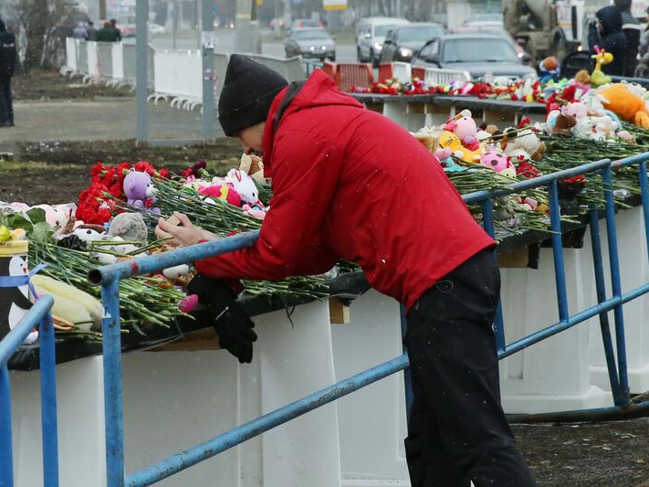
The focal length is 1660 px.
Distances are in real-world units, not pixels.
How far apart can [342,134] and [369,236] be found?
29 cm

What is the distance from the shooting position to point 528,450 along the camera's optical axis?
711 cm

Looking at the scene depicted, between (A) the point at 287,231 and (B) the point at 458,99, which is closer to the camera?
(A) the point at 287,231

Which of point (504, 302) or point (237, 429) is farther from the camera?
point (504, 302)

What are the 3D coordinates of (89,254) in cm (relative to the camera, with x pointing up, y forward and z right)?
(-3, 482, -69)

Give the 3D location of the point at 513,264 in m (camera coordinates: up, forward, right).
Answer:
(-0.09, 7.26, 0.82)

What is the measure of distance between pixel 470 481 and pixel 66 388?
1.40 m

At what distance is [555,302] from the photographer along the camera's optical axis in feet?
25.4

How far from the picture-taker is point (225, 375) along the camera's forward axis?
17.1 ft

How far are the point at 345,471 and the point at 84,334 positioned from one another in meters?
2.44

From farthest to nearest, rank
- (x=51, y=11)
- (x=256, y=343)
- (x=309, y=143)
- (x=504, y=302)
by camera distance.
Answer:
(x=51, y=11)
(x=504, y=302)
(x=256, y=343)
(x=309, y=143)

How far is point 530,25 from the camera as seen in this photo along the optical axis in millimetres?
36983

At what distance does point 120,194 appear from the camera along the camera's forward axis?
5.60 m

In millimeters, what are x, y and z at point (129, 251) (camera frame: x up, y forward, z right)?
(-25, 5005, -592)

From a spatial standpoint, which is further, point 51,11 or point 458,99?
point 51,11

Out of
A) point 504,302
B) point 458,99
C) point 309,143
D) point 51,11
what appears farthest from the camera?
point 51,11

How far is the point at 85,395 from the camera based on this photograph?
4.27m

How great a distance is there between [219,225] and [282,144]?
1.07m

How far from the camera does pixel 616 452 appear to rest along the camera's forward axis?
23.1 ft

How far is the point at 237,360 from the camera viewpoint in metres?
5.15

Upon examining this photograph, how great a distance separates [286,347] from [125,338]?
974 millimetres

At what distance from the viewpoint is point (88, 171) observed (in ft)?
63.9

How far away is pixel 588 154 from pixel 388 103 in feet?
28.5
